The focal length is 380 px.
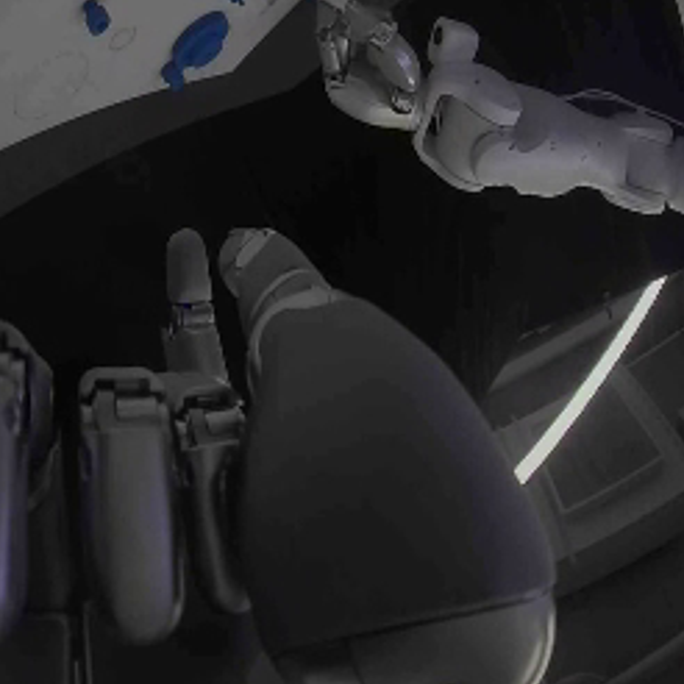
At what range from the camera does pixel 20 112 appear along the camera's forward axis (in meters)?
0.17

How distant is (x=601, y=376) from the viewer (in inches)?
61.61

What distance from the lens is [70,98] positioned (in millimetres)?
203

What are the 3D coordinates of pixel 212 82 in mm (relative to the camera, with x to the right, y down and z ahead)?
(-154, -265, 412)

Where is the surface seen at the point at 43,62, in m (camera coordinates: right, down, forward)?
(-0.164, -0.130, 0.145)

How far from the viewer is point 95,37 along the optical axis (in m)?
0.17

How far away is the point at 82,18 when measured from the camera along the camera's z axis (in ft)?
0.46

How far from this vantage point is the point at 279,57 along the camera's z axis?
0.50 meters

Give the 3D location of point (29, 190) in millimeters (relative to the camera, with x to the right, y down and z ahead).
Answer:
(-298, -120, 269)

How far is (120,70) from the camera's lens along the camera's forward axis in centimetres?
22.8

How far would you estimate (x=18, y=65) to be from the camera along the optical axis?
0.422ft

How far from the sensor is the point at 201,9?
0.769ft
